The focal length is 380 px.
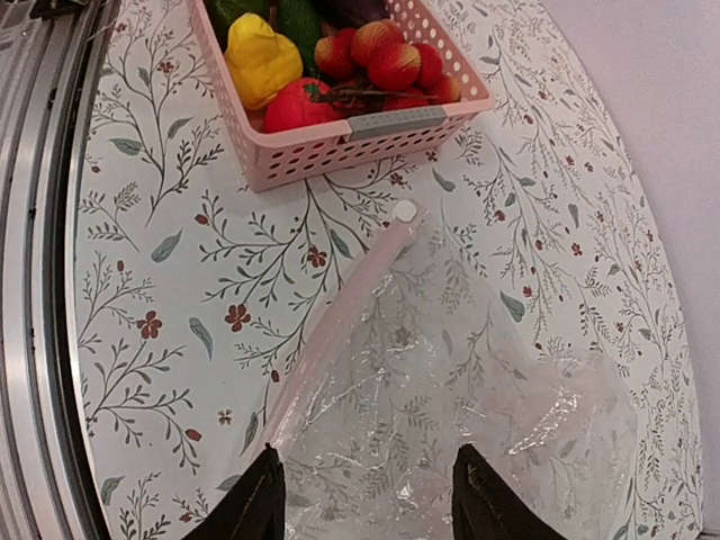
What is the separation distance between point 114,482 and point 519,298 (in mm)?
360

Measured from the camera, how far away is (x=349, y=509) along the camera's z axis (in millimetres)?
236

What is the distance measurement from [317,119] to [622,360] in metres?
0.402

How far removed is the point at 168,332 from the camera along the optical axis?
0.235 meters

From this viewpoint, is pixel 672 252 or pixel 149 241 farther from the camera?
pixel 672 252

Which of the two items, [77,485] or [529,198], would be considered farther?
[529,198]

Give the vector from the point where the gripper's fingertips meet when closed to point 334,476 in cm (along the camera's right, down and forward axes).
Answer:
(-2.0, 9.4, 14.7)

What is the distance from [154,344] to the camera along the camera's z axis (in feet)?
0.756

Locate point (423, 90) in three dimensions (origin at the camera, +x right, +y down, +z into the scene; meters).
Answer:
(0.050, -0.142, 0.283)

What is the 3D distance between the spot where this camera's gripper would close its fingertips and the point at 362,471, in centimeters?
18.0

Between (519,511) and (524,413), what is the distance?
27.9 cm

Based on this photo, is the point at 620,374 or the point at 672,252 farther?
the point at 672,252

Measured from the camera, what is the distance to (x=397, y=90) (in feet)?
0.823

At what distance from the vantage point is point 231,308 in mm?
254

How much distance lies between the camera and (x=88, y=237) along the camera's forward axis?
23.3 centimetres

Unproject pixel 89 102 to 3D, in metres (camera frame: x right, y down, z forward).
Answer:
(-0.244, -0.147, 0.262)

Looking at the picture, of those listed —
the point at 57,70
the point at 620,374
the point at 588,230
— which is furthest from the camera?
the point at 588,230

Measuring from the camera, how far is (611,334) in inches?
14.24

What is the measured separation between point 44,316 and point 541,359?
16.23 inches

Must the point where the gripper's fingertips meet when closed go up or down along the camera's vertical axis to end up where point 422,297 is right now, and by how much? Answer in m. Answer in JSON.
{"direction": "up", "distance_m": 0.028}

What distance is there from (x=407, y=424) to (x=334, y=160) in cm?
20.8

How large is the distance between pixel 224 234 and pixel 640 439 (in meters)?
0.491

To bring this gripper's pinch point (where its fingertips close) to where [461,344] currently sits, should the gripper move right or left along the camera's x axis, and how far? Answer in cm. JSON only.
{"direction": "right", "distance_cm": 8.0}

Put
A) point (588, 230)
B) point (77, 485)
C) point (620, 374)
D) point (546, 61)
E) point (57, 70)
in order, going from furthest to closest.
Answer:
point (546, 61) → point (588, 230) → point (620, 374) → point (57, 70) → point (77, 485)

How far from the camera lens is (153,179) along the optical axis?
0.262m

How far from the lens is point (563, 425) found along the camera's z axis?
1.012ft

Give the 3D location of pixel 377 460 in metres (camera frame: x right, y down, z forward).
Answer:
(0.011, 0.139, 0.253)
